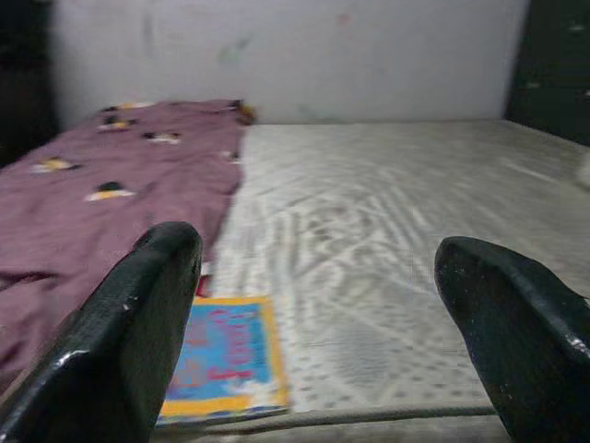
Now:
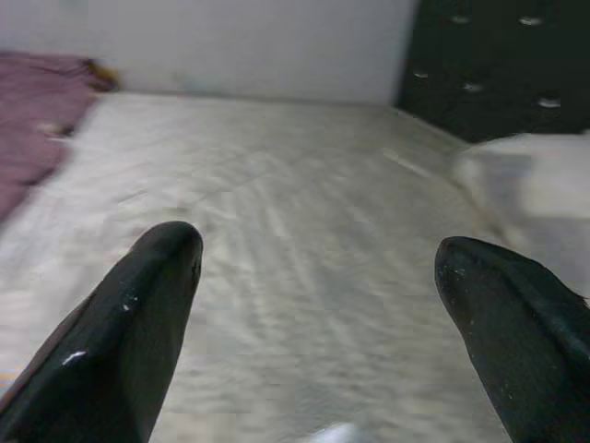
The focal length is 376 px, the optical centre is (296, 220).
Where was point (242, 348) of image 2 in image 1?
[418, 297]
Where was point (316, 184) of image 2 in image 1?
[443, 188]
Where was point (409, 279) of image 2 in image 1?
[544, 259]
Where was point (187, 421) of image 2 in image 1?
[394, 334]
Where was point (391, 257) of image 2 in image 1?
[524, 243]
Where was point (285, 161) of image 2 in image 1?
[411, 172]
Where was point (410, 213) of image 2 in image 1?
[536, 210]
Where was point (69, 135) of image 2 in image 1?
[238, 158]
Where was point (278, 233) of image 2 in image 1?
[422, 225]
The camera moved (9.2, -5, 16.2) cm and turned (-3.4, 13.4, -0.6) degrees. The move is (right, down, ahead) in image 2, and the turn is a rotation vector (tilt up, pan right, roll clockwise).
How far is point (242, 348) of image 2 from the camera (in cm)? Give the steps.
Same point in image 1: (418, 297)
Lens distortion: small
With the camera's turn undone = (418, 297) rotated by (3.4, -13.4, 0.6) degrees = (325, 272)
Parallax in x = 325 - 242 = 83 px
Pixels from centre = 325 - 296 = 29 px
Depth = (focal length × move right - pixels from centre × move ahead) / parallax = (376 × 9.2 - 29 × 16.2) / 83 = (3459.2 - 469.8) / 83 = 2989.4 / 83 = 36.0 cm
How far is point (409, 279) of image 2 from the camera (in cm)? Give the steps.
Same point in image 1: (544, 259)
Lens distortion: small
With the camera's turn undone = (544, 259) rotated by (3.4, -13.4, 0.6) degrees = (432, 235)
Parallax in y = 235 - 279 = -44 px
Pixels from centre = 235 - 220 = 15 px
Depth = (focal length × move down - pixels from centre × move ahead) / parallax = (376 × (-5) - 15 × 16.2) / (-44) = (-1880 - 243) / (-44) = -2123 / (-44) = 48.2 cm
